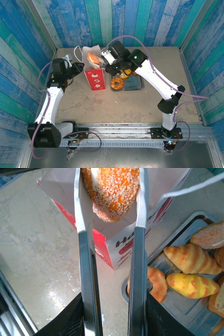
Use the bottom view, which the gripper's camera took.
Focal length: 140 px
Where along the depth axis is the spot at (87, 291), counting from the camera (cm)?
It's 8 centimeters away.
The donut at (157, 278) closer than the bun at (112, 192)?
No.
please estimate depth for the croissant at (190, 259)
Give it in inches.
It's 13 inches away.
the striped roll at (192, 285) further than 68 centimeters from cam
No.
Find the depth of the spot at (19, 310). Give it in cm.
Close to 38 centimeters.
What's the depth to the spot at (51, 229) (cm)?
42 centimeters, roughly.
